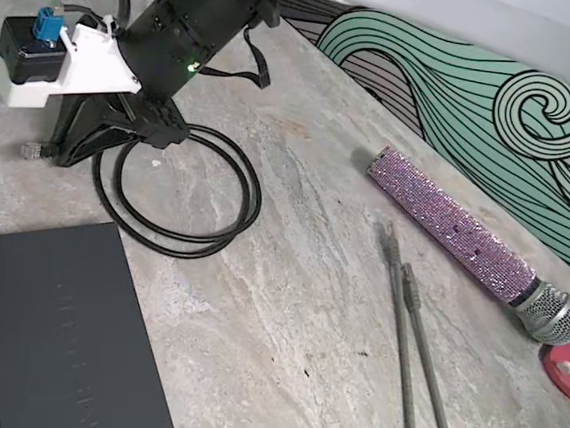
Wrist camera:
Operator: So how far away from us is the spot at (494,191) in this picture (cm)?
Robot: approx. 75.1 centimeters
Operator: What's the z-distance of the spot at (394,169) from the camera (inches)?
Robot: approx. 22.9 inches
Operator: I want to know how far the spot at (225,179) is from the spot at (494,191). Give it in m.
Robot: approx. 0.406 meters
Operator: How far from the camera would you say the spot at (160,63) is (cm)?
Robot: approx. 38.0 centimeters
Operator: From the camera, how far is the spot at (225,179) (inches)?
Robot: approx. 20.1 inches
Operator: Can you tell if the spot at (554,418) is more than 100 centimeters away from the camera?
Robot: no
